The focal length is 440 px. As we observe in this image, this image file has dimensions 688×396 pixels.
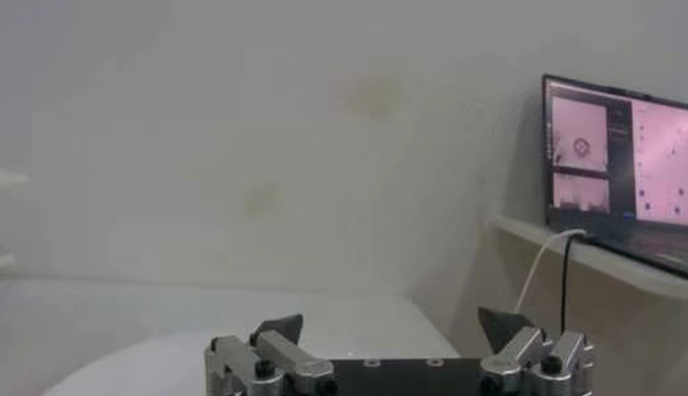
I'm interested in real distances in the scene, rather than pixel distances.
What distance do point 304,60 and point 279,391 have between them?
613 millimetres

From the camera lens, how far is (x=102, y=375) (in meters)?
0.388

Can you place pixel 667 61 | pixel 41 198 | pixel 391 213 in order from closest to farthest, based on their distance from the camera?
pixel 41 198
pixel 391 213
pixel 667 61

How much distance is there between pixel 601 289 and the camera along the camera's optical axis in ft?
2.810

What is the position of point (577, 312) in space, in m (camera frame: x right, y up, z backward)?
(0.482, -0.235, -0.853)

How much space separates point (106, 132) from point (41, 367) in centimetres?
33.0

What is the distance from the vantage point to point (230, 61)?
0.661 metres

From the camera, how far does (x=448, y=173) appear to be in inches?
30.84

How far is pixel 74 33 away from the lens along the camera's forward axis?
2.006 ft

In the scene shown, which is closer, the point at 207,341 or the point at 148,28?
the point at 207,341

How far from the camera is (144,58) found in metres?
0.633

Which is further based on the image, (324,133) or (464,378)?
(324,133)

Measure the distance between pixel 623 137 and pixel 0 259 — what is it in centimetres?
93.8

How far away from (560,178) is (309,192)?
441mm

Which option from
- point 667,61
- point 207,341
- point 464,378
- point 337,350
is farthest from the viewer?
point 667,61

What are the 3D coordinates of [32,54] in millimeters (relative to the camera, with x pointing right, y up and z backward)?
(-411, 188, -609)

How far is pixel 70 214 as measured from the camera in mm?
630

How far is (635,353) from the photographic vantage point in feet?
2.977

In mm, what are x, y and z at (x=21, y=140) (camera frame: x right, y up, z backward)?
(-434, 77, -617)

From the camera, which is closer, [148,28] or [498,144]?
[148,28]

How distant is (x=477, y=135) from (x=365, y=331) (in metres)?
0.416

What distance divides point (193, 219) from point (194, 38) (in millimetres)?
262

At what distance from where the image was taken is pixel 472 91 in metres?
0.775
